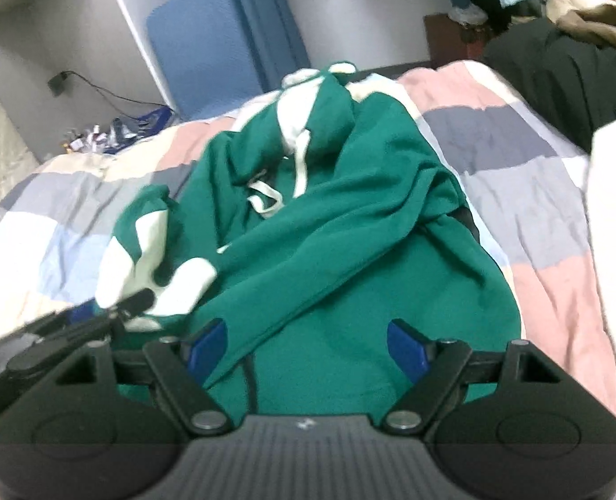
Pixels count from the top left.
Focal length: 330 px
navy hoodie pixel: not in this picture
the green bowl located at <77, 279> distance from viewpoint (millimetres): not in view
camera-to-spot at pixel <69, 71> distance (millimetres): 1102
